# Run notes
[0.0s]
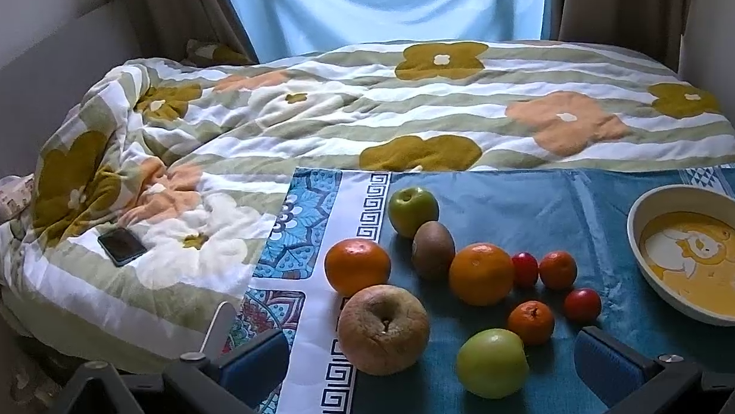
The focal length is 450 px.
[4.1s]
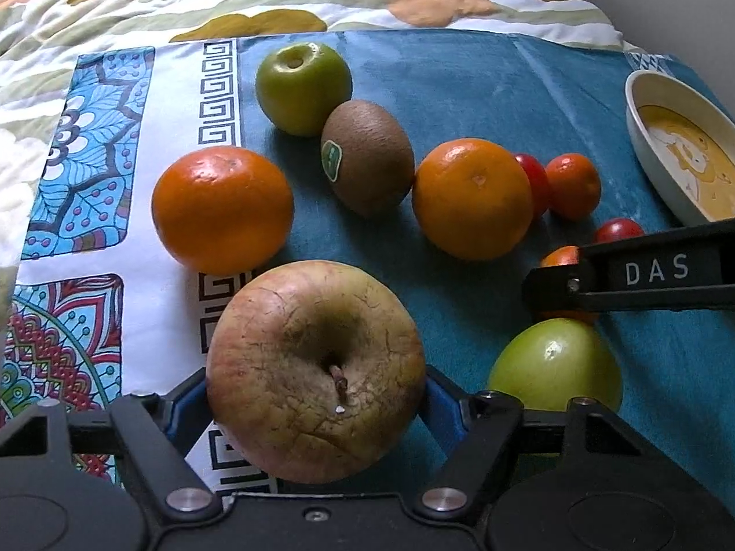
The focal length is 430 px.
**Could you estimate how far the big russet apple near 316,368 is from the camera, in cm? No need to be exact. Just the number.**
12

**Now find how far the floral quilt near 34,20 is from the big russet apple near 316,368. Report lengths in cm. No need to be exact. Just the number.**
100

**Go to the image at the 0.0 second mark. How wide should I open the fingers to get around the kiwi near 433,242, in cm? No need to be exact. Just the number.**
4

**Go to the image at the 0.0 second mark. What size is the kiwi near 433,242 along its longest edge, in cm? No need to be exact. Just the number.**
6

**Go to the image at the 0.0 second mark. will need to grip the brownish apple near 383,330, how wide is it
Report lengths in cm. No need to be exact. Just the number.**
7

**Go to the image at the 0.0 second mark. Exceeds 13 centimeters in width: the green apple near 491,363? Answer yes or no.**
No

